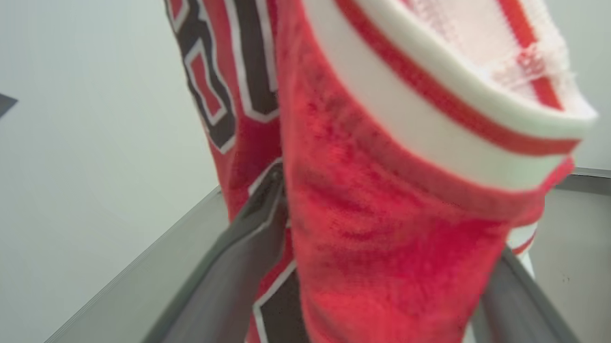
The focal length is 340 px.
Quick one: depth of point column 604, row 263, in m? ~0.550 metres
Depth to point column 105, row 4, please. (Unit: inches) ~24.5 inches
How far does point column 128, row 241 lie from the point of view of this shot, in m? ~0.741 metres
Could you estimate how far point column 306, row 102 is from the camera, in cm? ~6.9 centimetres
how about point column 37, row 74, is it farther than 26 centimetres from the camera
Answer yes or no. Yes
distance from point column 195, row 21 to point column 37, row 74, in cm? ~61.9 centimetres
